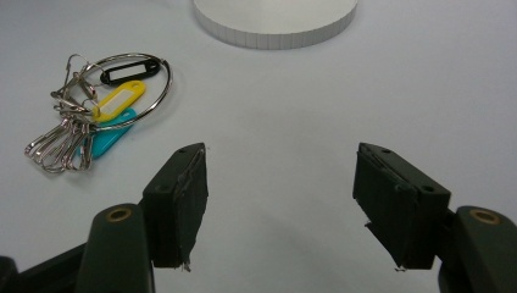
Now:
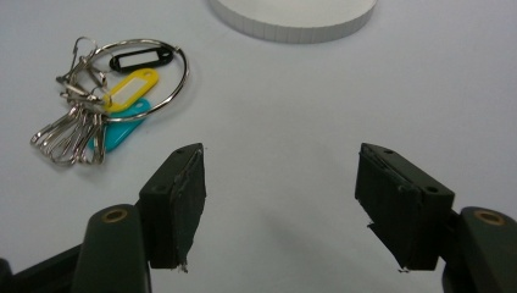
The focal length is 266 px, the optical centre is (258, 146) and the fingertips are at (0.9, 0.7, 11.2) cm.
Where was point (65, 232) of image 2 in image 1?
[56, 236]
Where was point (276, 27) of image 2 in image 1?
[256, 35]
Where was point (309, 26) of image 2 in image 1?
[288, 32]
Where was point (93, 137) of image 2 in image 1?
[79, 145]
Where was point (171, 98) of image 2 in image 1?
[156, 104]
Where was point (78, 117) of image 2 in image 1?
[69, 128]
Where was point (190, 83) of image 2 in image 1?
[173, 91]
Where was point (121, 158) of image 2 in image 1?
[107, 164]
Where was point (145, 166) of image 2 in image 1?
[130, 171]
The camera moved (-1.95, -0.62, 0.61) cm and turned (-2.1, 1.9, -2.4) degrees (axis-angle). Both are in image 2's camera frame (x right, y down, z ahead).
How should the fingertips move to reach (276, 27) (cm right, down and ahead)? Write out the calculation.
In image 1: (256, 35)
Lens distortion: small
Without the rotation = (256, 35) rotated by (2.1, -1.9, 2.4) degrees = (252, 23)
Disparity in x = 252 − 276 = -24 px
Pixels from centre = 252 − 258 = -6 px
Depth = (focal length × move right − pixels from centre × move ahead) ÷ disparity = (266 × (-1.95) − (-6) × 0.61) ÷ (-24) = (-518.7 − (-3.66)) ÷ (-24) = -515.04 ÷ (-24) = 21.5 cm
Right of the camera = (x − centre x) × depth ÷ focal length = (276 − 258) × 21.5 ÷ 266 = 1.5 cm
Down from the camera = (y − centre y) × depth ÷ focal length = (27 − 146) × 21.5 ÷ 266 = -9.6 cm
Offset = (right, down, depth) − fingertips = (1.5, -9.6, 21.5) − (0.9, 0.7, 11.2) = (0.6, -10.3, 10.3) cm
Between the fingers? no
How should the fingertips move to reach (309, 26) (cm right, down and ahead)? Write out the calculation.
In image 1: (288, 32)
Lens distortion: small
Without the rotation = (288, 32) rotated by (2.1, -1.9, 2.4) degrees = (285, 22)
Disparity in x = 285 − 309 = -24 px
Pixels from centre = 285 − 258 = 27 px
Depth = (focal length × move right − pixels from centre × move ahead) ÷ disparity = (266 × (-1.95) − 27 × 0.61) ÷ (-24) = (-518.7 − 16.47) ÷ (-24) = -535.17 ÷ (-24) = 22.3 cm
Right of the camera = (x − centre x) × depth ÷ focal length = (309 − 258) × 22.3 ÷ 266 = 4.3 cm
Down from the camera = (y − centre y) × depth ÷ focal length = (26 − 146) × 22.3 ÷ 266 = -10.1 cm
Offset = (right, down, depth) − fingertips = (4.3, -10.1, 22.3) − (0.9, 0.7, 11.2) = (3.4, -10.8, 11.1) cm
Between the fingers? no
